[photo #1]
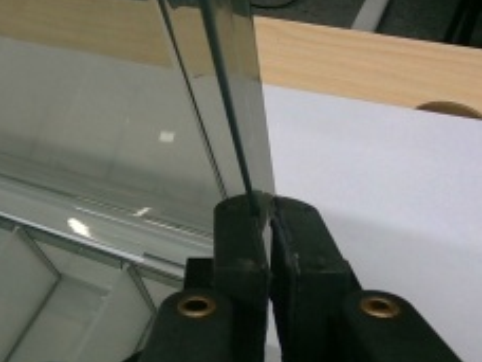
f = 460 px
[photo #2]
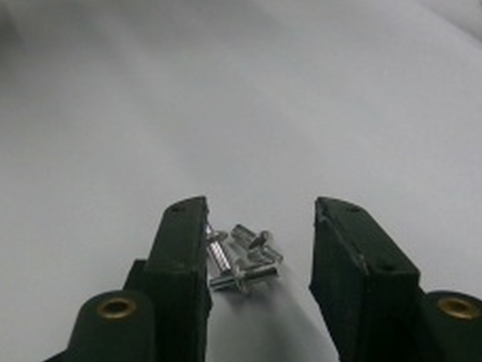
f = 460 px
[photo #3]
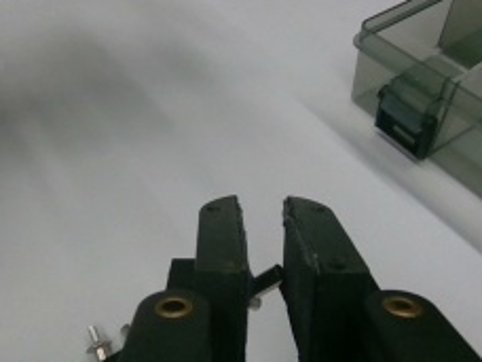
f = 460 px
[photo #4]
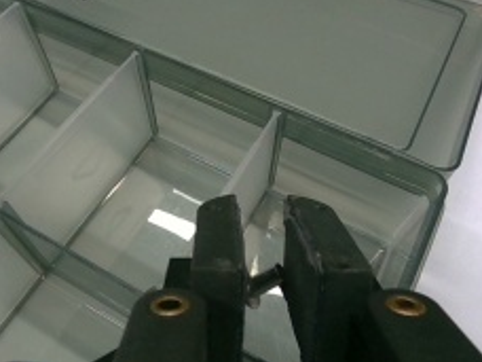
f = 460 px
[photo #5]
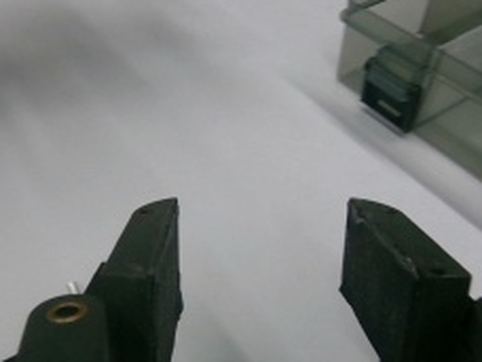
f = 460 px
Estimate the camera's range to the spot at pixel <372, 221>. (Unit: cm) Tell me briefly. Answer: Somewhere near 9.0 cm.
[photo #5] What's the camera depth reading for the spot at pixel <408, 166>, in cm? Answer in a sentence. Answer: It's roughly 19.5 cm from the lens.
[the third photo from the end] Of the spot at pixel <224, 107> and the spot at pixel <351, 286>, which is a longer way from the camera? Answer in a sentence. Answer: The spot at pixel <224, 107> is the farther one.
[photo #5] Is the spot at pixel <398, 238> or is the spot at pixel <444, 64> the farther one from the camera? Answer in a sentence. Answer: That's the spot at pixel <444, 64>.
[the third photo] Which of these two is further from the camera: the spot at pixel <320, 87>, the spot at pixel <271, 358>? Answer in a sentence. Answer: The spot at pixel <320, 87> is the farther one.
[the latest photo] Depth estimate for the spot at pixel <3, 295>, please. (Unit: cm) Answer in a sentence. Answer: The depth is 15.3 cm.
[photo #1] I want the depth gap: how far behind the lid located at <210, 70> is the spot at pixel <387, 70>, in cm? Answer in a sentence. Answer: That's about 23.5 cm.
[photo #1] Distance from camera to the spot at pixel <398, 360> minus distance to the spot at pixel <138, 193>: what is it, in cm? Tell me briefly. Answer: -9.8 cm.
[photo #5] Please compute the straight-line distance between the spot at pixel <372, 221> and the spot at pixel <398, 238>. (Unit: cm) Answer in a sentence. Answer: It comes to 0.7 cm.
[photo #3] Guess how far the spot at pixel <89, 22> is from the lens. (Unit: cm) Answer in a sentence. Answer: The camera is 29.1 cm from the spot at pixel <89, 22>.
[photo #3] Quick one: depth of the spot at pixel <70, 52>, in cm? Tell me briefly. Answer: 27.2 cm or so.
